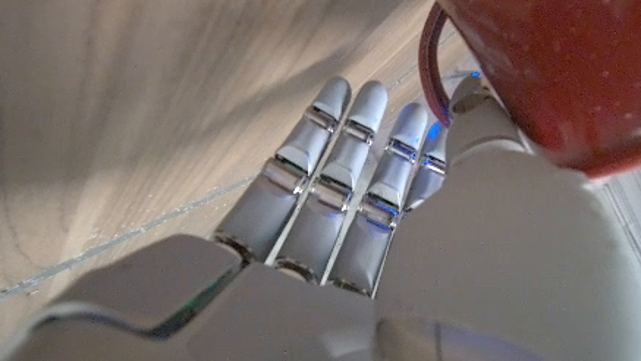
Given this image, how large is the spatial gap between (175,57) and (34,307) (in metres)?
0.251

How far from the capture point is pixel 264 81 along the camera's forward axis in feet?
0.471

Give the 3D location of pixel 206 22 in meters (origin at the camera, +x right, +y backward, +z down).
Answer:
(-0.028, -0.092, -0.037)

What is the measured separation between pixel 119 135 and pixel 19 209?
1.61 inches

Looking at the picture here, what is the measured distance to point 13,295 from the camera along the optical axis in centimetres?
20.1

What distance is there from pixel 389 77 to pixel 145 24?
0.224 metres

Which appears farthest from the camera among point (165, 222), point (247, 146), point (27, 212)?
point (165, 222)

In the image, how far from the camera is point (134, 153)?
133 millimetres

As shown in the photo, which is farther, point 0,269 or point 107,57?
point 0,269

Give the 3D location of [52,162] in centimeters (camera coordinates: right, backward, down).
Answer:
(-7.8, -10.8, -0.4)

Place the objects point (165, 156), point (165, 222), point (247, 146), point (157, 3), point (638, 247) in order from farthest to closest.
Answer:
1. point (638, 247)
2. point (165, 222)
3. point (247, 146)
4. point (165, 156)
5. point (157, 3)

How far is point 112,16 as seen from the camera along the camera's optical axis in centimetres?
7.5

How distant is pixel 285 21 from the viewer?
0.370 ft

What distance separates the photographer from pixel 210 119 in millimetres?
147

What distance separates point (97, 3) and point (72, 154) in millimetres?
57

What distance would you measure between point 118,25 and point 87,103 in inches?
1.03

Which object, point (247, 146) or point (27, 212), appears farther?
point (247, 146)

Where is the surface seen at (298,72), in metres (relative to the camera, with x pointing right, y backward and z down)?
(-0.009, -0.157, -0.045)

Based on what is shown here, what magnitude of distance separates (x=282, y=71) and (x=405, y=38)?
0.105 m

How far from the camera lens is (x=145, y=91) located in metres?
0.104

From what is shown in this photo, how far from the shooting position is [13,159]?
97mm

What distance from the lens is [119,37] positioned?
81mm

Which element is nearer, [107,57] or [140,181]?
[107,57]
